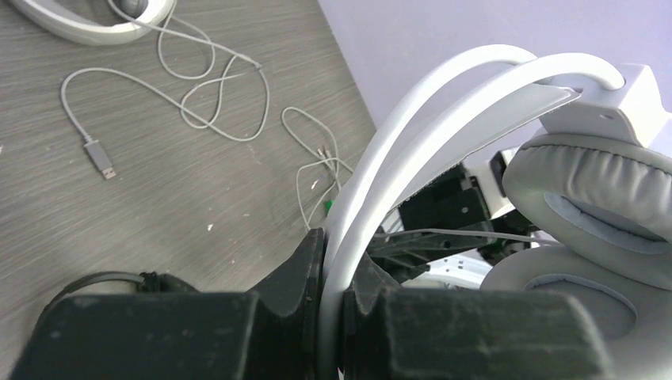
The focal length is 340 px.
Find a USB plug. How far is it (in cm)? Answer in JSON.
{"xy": [99, 157], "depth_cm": 40.8}
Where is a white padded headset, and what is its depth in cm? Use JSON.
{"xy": [66, 24], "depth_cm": 38.0}
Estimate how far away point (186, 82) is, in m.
0.519
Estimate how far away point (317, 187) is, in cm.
67.8
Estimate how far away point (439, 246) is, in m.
0.354
